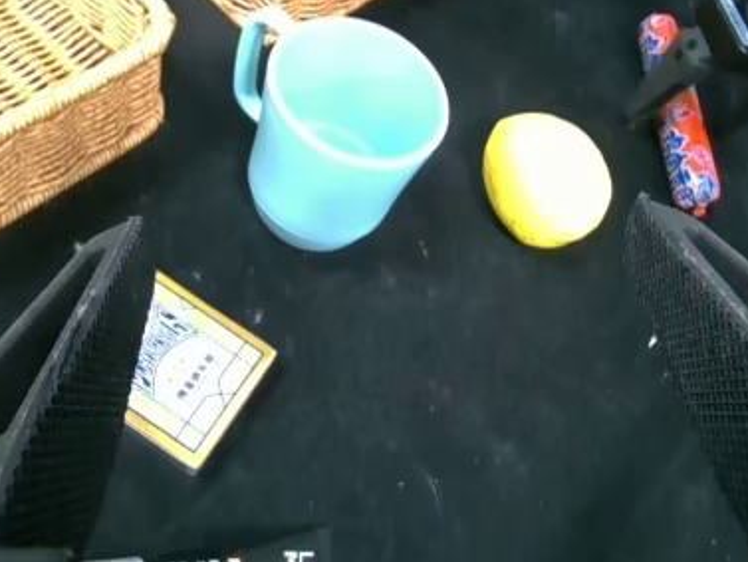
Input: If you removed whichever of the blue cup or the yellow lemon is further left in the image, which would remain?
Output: the yellow lemon
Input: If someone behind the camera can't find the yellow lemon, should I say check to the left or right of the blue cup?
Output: right
